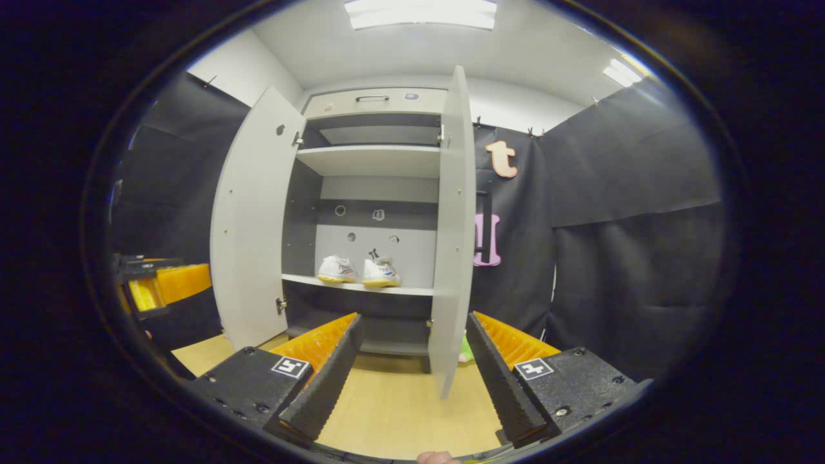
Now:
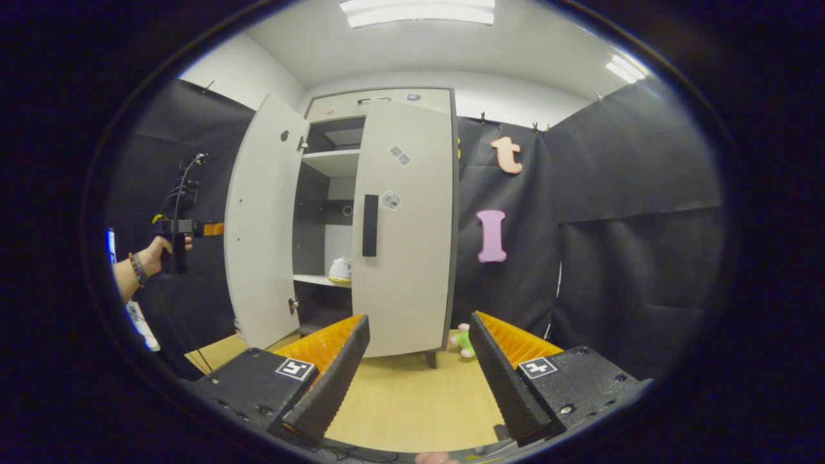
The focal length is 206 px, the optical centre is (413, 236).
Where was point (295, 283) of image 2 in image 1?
[284, 283]
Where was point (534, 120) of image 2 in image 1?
[529, 125]
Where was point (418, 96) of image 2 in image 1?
[416, 96]
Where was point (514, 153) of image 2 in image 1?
[509, 157]
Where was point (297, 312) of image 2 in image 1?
[285, 313]
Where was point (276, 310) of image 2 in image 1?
[262, 310]
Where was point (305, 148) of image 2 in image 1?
[300, 144]
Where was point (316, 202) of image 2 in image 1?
[308, 201]
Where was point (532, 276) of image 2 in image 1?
[526, 280]
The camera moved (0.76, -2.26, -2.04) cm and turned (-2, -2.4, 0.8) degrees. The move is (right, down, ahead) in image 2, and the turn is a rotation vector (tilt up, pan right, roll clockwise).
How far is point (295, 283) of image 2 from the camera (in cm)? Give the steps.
Same point in image 1: (284, 283)
Lens distortion: too large to triangulate
Estimated depth ~ 59.6 cm
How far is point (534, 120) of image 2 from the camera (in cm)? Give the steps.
Same point in image 1: (529, 125)
Lens distortion: too large to triangulate
Estimated depth ~ 110.9 cm
